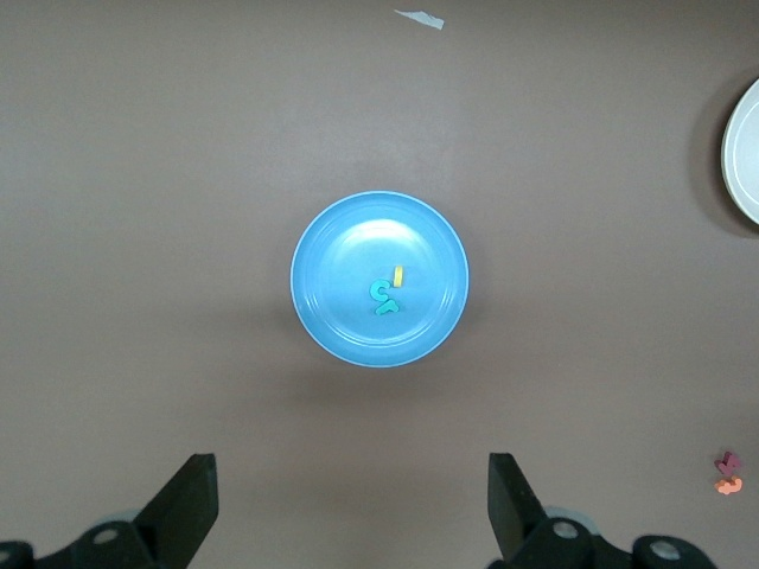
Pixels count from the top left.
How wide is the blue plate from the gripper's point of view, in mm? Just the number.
196

